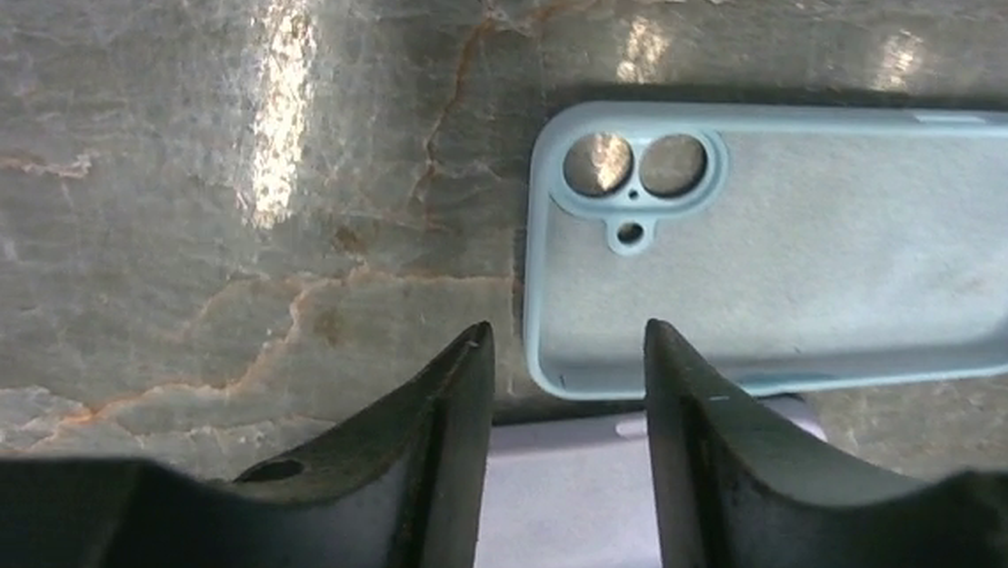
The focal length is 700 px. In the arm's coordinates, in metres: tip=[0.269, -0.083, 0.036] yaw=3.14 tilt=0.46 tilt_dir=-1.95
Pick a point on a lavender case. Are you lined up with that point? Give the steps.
Lavender case: at (566, 517)
Going straight down, the gripper lands at: (550, 285)
Offset right in the picture ≈ 0.003 m
Offset up in the picture ≈ -0.080 m
Picture right, in the arm's axes = (cos(yaw), sin(yaw)) = (cos(3.14), sin(3.14)) = (-1.000, 0.002)
Picture up, in the arm's axes = (-sin(yaw), cos(yaw)) = (-0.002, -1.000)
Move = offset right × picture right + offset up × picture up = 0.003 × (-1.000, 0.002) + (-0.080) × (-0.002, -1.000) = (-0.003, 0.080) m
Target = tip + move = (0.269, -0.083) + (-0.003, 0.080) = (0.266, -0.003) m
Distance to move = √((-0.003)² + 0.080²) = 0.080 m
Lined up (within 0.02 m)? 0.080 ≥ 0.02, so no
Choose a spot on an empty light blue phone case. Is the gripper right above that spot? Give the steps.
Empty light blue phone case: at (816, 252)
Going straight down, the gripper lands at: (550, 285)
Offset right in the picture ≈ 0.071 m
Offset up in the picture ≈ 0.002 m
Picture right, in the arm's axes = (cos(yaw), sin(yaw)) = (cos(3.14), sin(3.14)) = (-1.000, 0.002)
Picture up, in the arm's axes = (-sin(yaw), cos(yaw)) = (-0.002, -1.000)
Move = offset right × picture right + offset up × picture up = 0.071 × (-1.000, 0.002) + 0.002 × (-0.002, -1.000) = (-0.071, -0.002) m
Target = tip + move = (0.269, -0.083) + (-0.071, -0.002) = (0.198, -0.085) m
Distance to move = √((-0.071)² + (-0.002)²) = 0.071 m
Lined up (within 0.02 m)? 0.071 ≥ 0.02, so no
